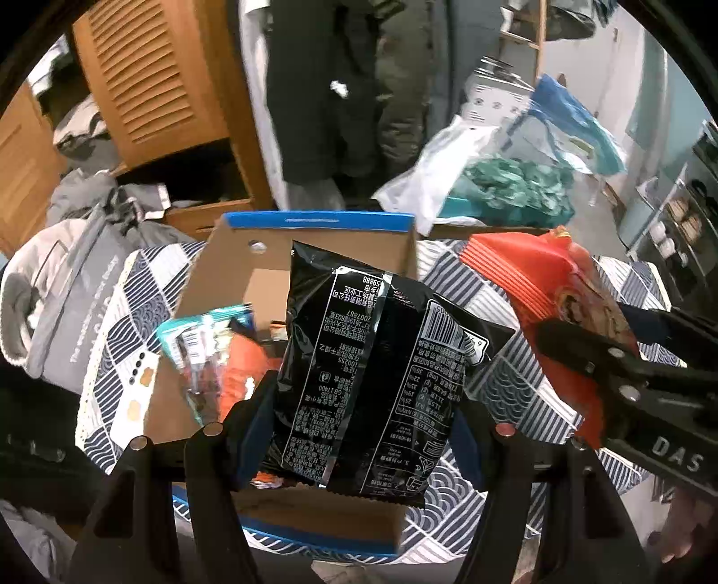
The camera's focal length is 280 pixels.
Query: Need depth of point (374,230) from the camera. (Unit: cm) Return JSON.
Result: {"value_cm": 28.8}
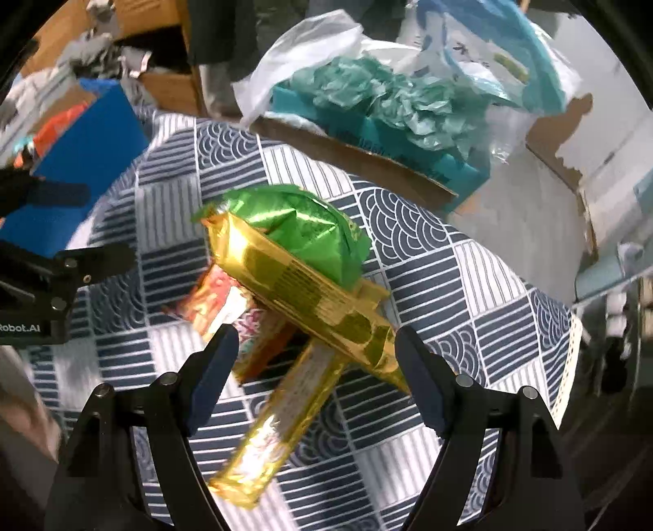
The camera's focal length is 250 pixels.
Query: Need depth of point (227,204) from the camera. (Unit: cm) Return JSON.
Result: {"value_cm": 17.0}
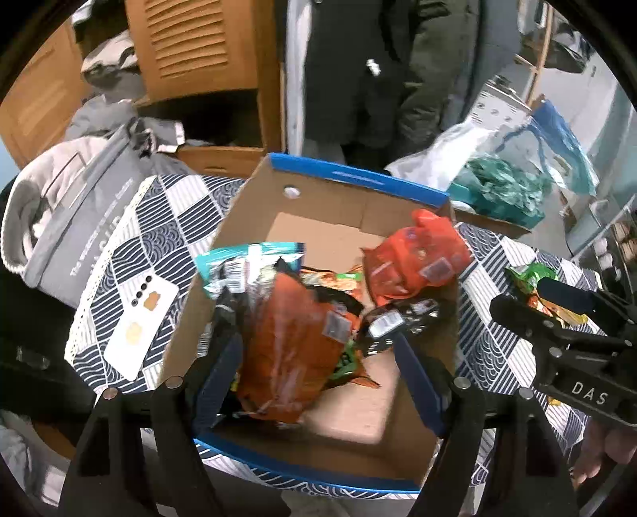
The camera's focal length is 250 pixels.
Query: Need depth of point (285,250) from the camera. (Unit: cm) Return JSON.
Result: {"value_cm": 21.0}
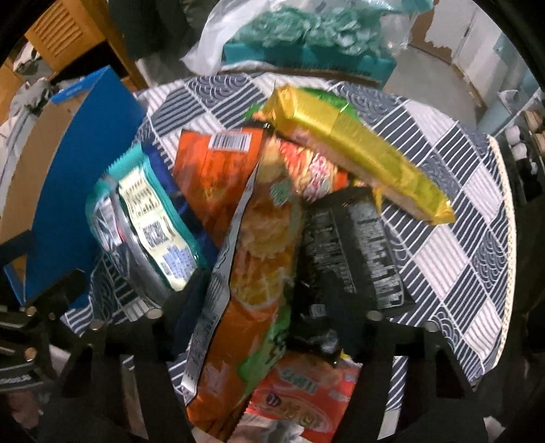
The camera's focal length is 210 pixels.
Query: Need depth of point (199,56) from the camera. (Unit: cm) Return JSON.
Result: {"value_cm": 32.3}
